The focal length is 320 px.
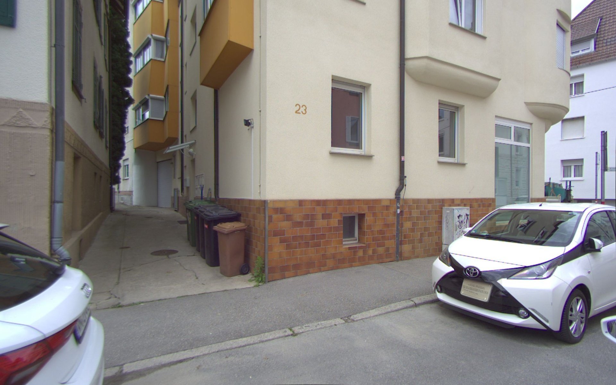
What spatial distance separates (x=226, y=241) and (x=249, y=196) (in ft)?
3.02

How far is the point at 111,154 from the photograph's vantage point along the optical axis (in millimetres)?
15672

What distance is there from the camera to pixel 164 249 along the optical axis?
7.30 m

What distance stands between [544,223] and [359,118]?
389 cm

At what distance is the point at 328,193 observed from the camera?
609cm

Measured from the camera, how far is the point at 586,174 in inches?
839

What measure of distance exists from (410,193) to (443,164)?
132 cm

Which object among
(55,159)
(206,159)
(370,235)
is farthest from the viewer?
(206,159)

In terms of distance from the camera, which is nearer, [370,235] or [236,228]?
[236,228]

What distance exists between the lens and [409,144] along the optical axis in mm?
7213

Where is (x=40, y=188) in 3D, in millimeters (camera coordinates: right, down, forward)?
(-3395, -75, 3974)

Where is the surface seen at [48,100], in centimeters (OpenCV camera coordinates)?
(-351, -122, 423)

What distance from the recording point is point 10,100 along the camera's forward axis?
150 inches

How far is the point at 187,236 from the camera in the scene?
28.2 feet

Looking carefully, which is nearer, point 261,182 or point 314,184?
point 261,182

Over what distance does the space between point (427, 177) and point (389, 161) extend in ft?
4.03

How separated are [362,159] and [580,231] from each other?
3.67 metres

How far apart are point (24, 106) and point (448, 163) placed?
26.3ft

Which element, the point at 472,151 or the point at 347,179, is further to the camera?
the point at 472,151

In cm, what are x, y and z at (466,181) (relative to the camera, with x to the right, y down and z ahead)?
(408, -33, 826)

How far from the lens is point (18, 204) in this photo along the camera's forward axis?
3.86m

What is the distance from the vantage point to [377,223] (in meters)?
6.63

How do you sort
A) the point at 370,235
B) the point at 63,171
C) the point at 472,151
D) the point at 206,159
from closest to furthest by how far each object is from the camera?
1. the point at 63,171
2. the point at 370,235
3. the point at 472,151
4. the point at 206,159
